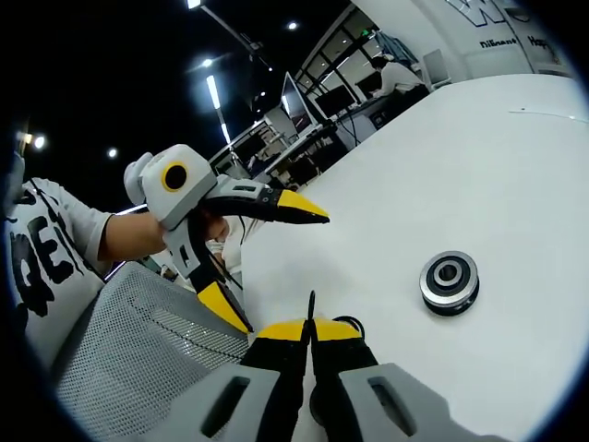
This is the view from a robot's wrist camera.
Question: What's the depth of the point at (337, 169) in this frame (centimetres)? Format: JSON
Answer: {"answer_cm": 50.7}

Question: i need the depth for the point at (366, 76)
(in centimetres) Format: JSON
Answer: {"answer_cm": 255.9}

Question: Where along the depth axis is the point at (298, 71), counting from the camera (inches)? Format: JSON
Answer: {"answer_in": 136.7}

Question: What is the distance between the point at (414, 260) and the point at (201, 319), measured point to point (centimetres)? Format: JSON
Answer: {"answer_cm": 26.0}

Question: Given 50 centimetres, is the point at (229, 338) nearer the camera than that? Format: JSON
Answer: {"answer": true}

